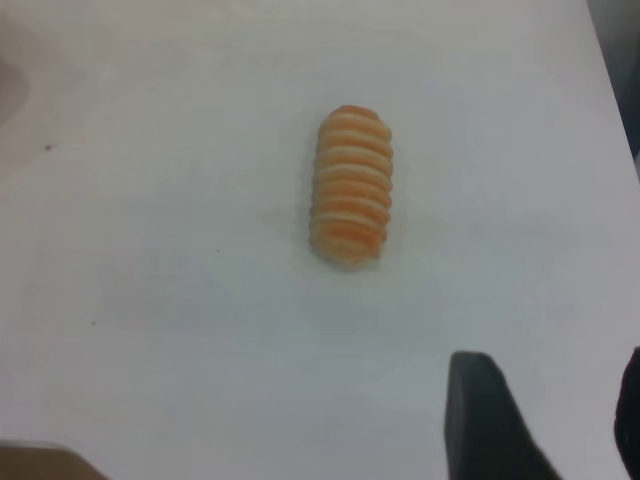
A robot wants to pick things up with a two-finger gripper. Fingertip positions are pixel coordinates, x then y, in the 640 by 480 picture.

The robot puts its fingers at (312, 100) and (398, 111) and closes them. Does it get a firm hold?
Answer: No

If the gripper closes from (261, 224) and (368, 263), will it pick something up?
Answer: No

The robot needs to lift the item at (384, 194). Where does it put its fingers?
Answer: [[299, 182], [403, 193]]

